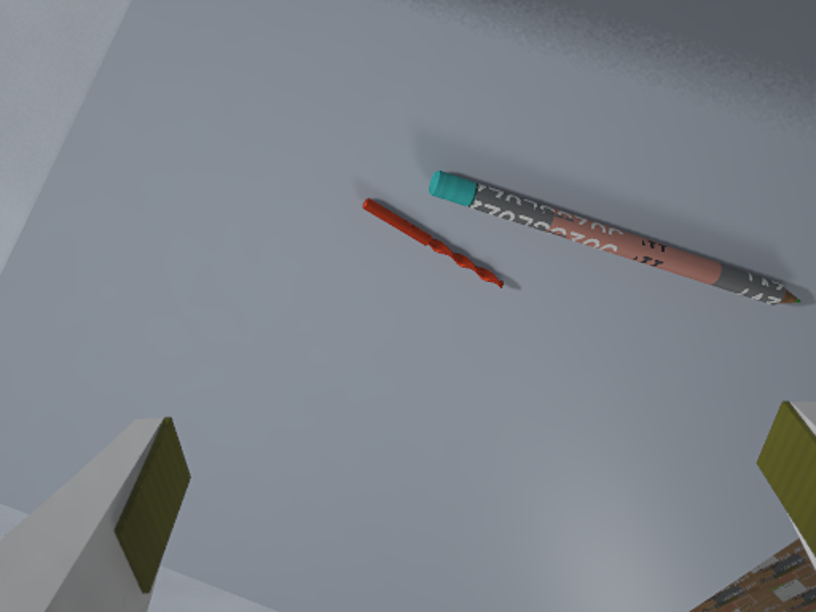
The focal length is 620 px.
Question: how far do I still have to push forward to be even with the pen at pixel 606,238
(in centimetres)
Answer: 10.5 cm

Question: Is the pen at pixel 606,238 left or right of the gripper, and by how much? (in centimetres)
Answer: right by 5.4 cm

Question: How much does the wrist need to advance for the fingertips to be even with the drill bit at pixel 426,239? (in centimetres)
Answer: 10.7 cm

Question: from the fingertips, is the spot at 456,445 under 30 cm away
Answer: yep

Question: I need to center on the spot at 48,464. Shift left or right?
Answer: left

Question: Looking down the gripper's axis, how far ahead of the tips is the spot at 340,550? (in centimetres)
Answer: 10.0 cm

